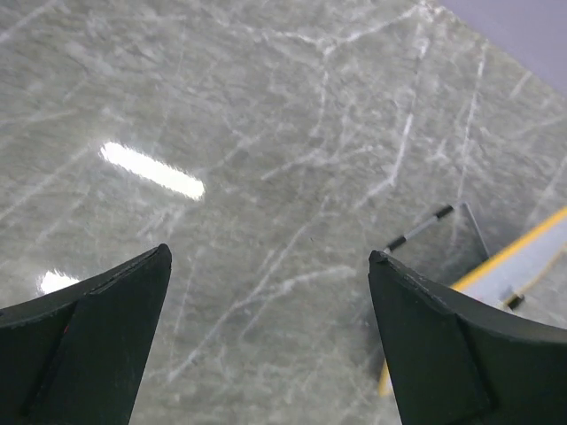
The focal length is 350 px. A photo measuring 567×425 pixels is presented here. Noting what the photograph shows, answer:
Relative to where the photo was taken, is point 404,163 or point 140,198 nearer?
point 140,198

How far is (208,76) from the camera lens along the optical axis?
391 millimetres

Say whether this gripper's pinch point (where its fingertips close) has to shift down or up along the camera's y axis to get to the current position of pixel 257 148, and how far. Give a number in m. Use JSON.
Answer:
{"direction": "up", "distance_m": 0.095}

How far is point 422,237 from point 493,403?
1.427 feet

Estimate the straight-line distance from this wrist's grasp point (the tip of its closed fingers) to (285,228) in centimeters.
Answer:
26.7

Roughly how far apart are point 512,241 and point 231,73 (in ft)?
1.54

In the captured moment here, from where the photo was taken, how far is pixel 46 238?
0.34m

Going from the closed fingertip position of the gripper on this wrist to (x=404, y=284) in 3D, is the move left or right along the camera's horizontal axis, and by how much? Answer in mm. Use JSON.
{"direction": "right", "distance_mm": 43}

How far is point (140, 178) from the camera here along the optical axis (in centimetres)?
37.0

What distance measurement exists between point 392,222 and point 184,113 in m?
0.29

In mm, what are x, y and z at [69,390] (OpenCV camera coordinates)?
(-50, 42, 81)

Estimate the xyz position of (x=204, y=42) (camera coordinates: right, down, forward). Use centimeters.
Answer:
(-8.8, -19.5, 39.0)

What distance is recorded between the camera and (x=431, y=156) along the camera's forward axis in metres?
0.48

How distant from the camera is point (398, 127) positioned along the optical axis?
1.517 ft

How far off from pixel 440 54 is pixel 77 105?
466 mm

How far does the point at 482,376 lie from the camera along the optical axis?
65 millimetres

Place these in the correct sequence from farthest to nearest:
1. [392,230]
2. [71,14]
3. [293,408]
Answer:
1. [392,230]
2. [293,408]
3. [71,14]

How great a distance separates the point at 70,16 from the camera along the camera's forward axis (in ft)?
1.15

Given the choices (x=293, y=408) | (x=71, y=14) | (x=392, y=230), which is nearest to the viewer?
(x=71, y=14)

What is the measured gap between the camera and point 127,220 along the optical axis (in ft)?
1.20

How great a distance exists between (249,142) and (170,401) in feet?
1.00

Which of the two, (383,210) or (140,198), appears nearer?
(140,198)

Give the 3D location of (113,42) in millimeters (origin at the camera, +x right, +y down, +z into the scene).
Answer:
(-178, -183, 363)

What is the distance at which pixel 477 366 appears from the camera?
0.219 feet

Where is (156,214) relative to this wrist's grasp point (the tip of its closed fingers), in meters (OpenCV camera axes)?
(-0.130, -0.018, 0.225)

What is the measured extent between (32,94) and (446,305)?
41.2 cm

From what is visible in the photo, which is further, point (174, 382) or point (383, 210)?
point (383, 210)
